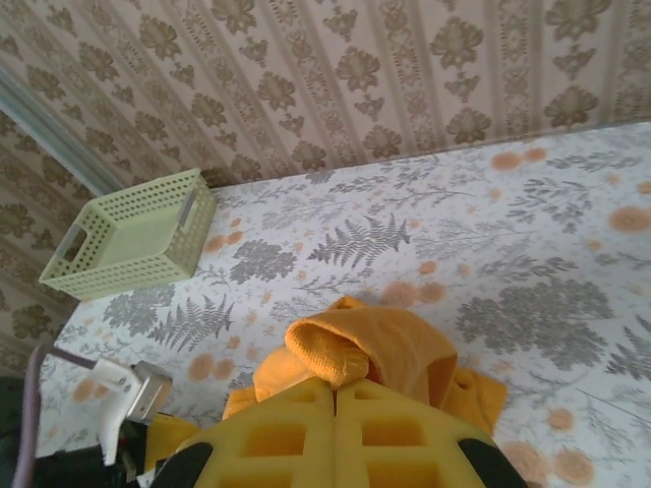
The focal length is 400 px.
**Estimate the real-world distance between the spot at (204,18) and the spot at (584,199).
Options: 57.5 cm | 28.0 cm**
57.5 cm

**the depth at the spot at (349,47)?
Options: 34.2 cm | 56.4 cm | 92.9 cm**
56.4 cm

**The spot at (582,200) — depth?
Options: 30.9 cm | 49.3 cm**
49.3 cm

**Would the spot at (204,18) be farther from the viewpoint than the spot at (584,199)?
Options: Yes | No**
Yes

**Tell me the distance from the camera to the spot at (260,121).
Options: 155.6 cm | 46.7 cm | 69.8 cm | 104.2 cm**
69.8 cm

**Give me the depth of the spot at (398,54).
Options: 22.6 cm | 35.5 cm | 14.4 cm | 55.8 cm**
55.8 cm

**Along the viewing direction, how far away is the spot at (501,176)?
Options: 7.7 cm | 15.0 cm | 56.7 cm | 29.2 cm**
56.7 cm

